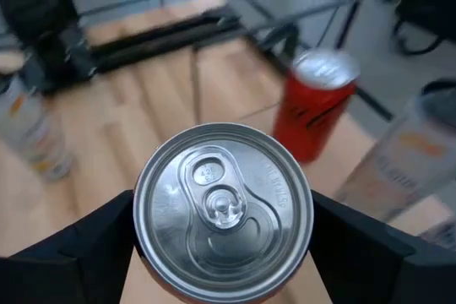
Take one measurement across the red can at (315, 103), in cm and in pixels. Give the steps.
Physical size ≈ 6.1 cm
Opposite edges: (284, 87), (338, 116)
Apparent size = √((338 - 284)² + (116 - 87)²) = 61 px
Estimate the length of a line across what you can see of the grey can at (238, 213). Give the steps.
Physical size ≈ 5.3 cm
Opposite edges: (133, 213), (312, 213)
Apparent size = 312 - 133 = 179 px
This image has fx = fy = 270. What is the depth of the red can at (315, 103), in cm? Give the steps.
Distance from the camera = focal length · physical size / apparent size = 270 · 6.1 / 61 = 27.0 cm
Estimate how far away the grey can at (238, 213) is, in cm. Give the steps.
Distance from the camera = focal length · physical size / apparent size = 270 · 5.3 / 179 = 8.0 cm
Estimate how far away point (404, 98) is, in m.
1.559
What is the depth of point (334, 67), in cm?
25.4
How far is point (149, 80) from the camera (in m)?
0.512
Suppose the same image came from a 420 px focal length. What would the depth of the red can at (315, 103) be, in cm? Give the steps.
Distance from the camera = focal length · physical size / apparent size = 420 · 6.1 / 61 = 42.0 cm
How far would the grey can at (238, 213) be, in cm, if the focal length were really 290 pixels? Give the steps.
Distance from the camera = focal length · physical size / apparent size = 290 · 5.3 / 179 = 8.6 cm
